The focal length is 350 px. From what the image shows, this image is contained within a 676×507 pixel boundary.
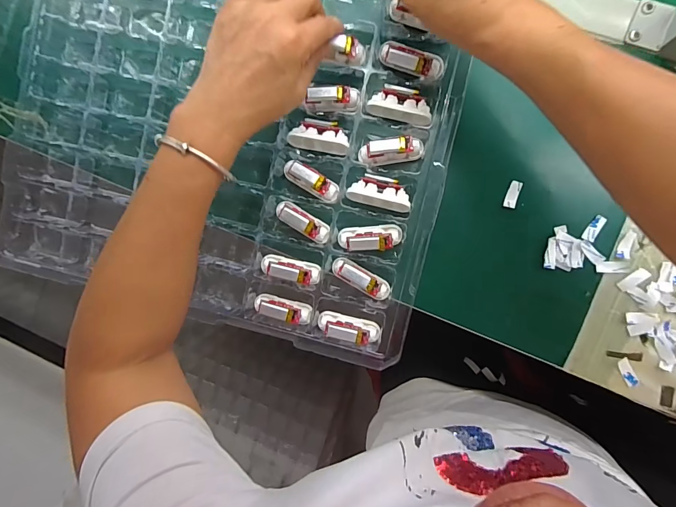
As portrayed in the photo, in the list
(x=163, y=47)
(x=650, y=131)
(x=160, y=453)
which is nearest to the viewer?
(x=650, y=131)

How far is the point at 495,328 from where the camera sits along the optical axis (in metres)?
0.370

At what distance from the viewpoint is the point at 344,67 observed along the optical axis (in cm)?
34.2

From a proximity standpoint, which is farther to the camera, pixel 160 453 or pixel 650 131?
pixel 160 453

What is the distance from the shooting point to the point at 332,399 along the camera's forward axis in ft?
2.878

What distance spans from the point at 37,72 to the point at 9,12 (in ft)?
0.313

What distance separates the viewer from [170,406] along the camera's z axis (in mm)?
247

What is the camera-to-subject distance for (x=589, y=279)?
1.105 ft

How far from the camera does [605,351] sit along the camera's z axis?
335mm

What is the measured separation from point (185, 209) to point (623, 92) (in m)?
0.294

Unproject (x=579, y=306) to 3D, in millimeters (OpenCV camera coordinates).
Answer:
(232, 50, 340)

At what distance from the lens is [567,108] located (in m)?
0.229

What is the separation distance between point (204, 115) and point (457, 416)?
1.386ft

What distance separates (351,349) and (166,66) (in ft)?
1.162

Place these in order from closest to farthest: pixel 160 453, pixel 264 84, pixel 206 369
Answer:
pixel 160 453 → pixel 264 84 → pixel 206 369

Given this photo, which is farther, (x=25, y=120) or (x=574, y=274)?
(x=25, y=120)

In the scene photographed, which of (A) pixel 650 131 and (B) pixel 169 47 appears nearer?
(A) pixel 650 131

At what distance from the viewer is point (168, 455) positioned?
230 mm

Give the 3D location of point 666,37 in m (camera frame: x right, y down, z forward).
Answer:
(0.292, -0.192, 0.315)

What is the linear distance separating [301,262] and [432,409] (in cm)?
26.4

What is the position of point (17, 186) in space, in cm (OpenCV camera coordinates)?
(-35.8, -7.5, 39.6)

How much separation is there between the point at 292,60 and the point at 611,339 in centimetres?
37.7

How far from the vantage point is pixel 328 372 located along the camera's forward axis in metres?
0.966
